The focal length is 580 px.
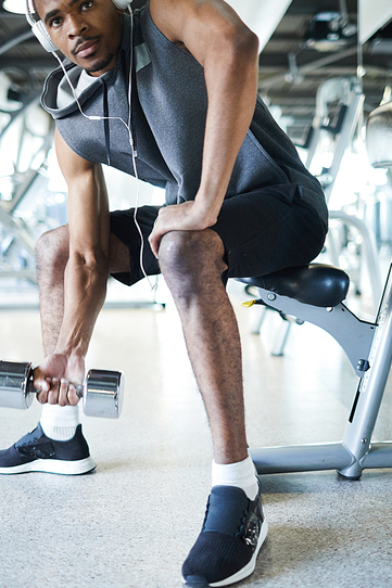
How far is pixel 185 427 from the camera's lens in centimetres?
175

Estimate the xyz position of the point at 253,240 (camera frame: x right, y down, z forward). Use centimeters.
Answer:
(10, -10, 105)

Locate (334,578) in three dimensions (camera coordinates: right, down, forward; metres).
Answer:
(0.22, 0.45, 0.91)

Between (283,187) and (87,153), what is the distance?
0.46 metres

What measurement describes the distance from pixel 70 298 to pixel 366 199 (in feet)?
10.6

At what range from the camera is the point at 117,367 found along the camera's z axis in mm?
2673

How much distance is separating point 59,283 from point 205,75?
0.63 metres

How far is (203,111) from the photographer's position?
1.14 metres

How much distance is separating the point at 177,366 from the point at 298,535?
1.64m

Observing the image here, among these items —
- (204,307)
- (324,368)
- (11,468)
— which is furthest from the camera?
(324,368)

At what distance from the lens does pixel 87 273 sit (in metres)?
1.28

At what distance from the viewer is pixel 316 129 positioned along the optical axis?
11.3 feet

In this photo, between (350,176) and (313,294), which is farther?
(350,176)

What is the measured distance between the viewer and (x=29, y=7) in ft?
3.86

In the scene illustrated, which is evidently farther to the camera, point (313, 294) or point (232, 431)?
point (313, 294)

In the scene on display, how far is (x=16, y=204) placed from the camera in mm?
5730

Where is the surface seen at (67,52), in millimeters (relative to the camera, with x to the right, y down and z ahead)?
(-256, -483, 1162)

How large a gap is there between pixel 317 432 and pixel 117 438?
1.90ft

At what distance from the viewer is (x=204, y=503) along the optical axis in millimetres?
1198

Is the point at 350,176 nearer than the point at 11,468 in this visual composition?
No

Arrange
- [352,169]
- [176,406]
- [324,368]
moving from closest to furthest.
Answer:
[176,406] < [324,368] < [352,169]

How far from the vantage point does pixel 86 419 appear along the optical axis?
74.0 inches

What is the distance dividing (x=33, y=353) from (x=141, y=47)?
2.07m
